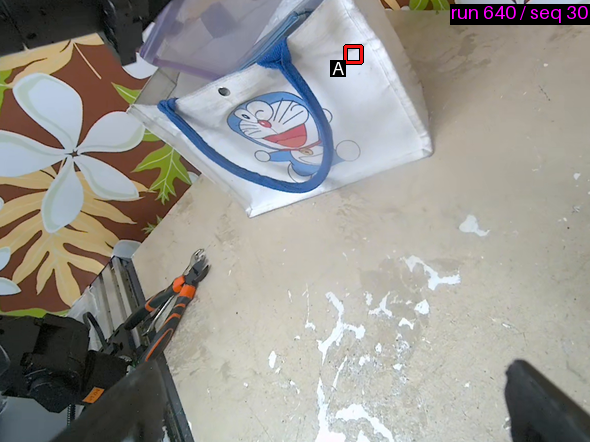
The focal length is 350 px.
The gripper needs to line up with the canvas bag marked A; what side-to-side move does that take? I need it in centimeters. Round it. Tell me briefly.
Around 2 cm to the right.
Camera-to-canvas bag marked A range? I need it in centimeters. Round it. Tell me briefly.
Roughly 36 cm from the viewpoint.
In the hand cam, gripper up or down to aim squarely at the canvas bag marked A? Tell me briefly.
Needs to go up.
